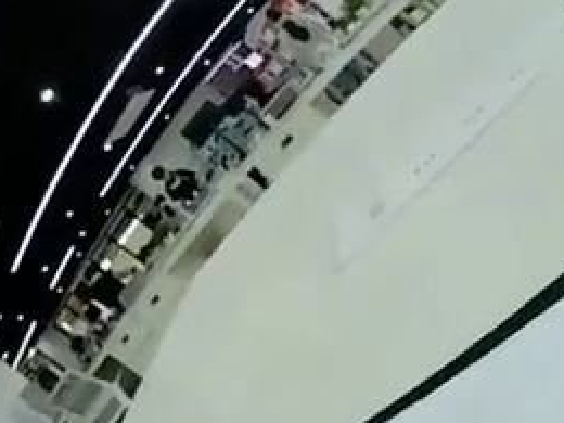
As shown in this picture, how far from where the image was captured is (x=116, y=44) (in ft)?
14.541

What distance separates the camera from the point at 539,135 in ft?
0.646

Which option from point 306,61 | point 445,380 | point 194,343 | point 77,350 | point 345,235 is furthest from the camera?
point 77,350

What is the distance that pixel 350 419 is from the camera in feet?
0.548

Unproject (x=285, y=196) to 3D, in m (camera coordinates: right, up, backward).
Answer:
(0.005, 0.024, -0.702)

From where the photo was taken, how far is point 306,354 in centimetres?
24.5

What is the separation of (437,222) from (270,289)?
21.3 centimetres

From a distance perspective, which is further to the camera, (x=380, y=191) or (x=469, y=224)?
(x=380, y=191)

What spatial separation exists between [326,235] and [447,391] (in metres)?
0.259

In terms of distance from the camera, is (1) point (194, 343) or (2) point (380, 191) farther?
(1) point (194, 343)

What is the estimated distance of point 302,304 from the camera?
1.011ft

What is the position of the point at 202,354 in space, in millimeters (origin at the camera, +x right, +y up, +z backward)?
(-83, -148, -458)

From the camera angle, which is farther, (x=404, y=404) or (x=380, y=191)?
(x=380, y=191)

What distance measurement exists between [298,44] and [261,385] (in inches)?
165.42

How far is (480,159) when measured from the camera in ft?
0.766

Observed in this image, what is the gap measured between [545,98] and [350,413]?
0.625 ft

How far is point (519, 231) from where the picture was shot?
16.1cm

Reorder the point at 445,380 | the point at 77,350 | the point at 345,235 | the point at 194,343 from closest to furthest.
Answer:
the point at 445,380 < the point at 345,235 < the point at 194,343 < the point at 77,350

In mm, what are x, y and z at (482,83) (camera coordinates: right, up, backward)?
(147, 102, -312)

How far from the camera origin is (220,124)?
5625 mm

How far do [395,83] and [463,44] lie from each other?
150 mm

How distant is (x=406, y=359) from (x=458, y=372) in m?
0.034

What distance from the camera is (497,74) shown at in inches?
11.79
